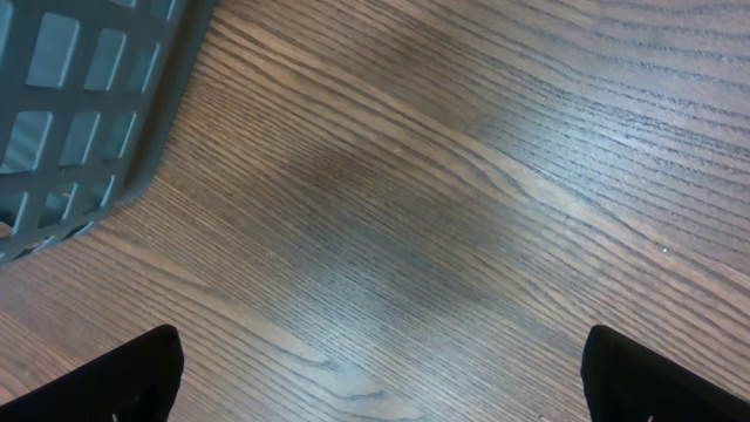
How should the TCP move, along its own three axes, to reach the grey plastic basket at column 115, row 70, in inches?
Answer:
left 4.5 / up 2.2 / forward 4.1
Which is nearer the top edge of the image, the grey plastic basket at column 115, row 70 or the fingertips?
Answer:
the grey plastic basket at column 115, row 70
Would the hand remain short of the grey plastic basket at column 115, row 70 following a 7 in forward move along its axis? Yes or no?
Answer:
no
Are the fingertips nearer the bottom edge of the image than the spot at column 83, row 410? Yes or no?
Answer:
no
